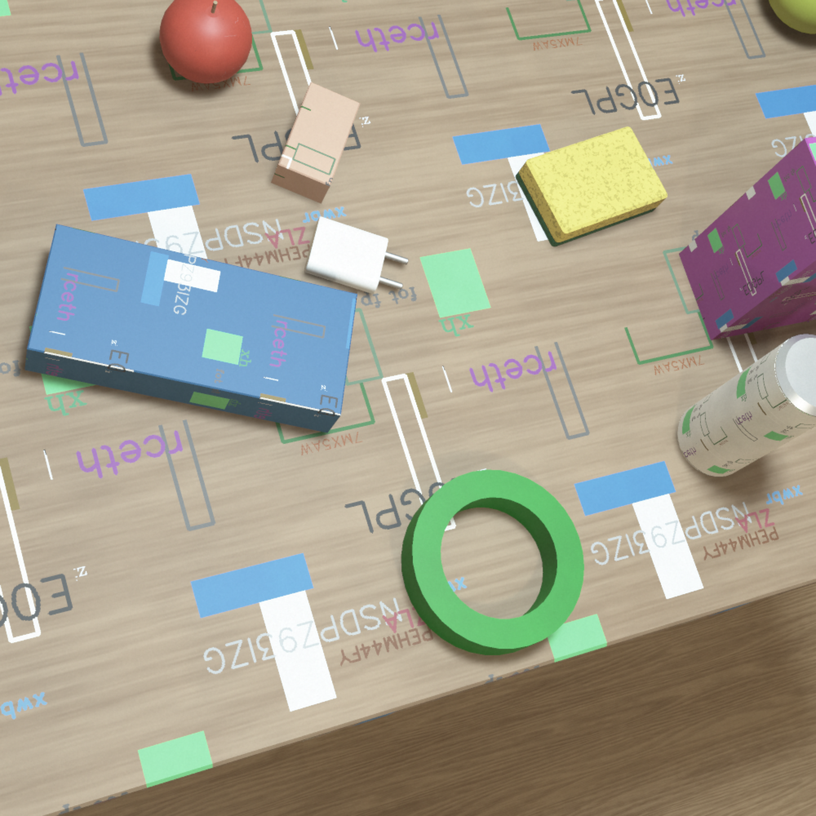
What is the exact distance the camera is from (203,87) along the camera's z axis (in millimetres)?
914

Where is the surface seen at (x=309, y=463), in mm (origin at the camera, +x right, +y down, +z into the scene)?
(-61, 34, 849)

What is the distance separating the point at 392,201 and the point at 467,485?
21.0 centimetres

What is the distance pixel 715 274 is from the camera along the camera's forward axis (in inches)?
37.22

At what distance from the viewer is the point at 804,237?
2.793 feet

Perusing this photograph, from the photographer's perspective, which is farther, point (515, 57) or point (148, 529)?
point (515, 57)

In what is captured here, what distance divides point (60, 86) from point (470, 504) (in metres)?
0.38

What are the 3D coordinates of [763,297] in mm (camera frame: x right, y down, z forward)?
(233, -73, 901)

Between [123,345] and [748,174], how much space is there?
1.630ft

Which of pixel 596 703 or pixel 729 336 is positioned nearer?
pixel 729 336

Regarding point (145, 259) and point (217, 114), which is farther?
point (217, 114)

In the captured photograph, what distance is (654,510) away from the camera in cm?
90.8

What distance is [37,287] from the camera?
83.5cm

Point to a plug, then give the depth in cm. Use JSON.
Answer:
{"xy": [349, 256], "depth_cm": 88.8}

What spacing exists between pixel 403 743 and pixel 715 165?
838mm

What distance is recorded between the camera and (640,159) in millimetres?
970

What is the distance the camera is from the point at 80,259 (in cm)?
81.1

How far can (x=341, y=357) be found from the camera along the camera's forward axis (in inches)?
33.05
